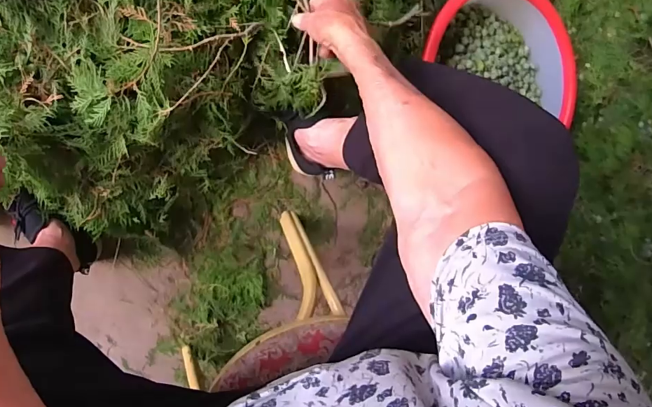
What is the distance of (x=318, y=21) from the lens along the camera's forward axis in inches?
16.58

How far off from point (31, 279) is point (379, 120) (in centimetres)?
39.0

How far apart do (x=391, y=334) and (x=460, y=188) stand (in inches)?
6.76

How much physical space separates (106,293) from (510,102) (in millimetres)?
689

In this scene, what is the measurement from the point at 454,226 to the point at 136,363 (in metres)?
0.700

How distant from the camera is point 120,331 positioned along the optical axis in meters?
0.713

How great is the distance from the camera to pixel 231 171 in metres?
0.672

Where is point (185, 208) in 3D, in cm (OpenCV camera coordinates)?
(-22.6, 1.1, 67.0)

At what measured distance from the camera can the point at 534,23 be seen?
731 millimetres

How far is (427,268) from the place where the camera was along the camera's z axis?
0.984 feet

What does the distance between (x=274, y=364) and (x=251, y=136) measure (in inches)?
13.68

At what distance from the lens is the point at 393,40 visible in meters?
0.589

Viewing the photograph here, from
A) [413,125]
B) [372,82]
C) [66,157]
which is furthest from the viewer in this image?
[66,157]

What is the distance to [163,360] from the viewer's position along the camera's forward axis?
75.5cm

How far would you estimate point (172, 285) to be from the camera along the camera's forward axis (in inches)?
28.24

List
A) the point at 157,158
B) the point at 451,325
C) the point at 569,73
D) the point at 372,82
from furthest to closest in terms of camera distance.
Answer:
the point at 569,73
the point at 157,158
the point at 372,82
the point at 451,325

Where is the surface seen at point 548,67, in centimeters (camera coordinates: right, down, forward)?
(46.2, -24.4, 75.5)

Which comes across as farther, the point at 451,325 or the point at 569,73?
the point at 569,73

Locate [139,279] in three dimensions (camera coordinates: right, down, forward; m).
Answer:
(-0.317, 0.141, 0.694)

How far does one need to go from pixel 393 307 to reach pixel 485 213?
0.538ft

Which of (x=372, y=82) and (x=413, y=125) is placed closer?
(x=413, y=125)

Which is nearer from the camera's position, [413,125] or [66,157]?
[413,125]

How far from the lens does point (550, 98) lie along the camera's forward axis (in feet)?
2.562
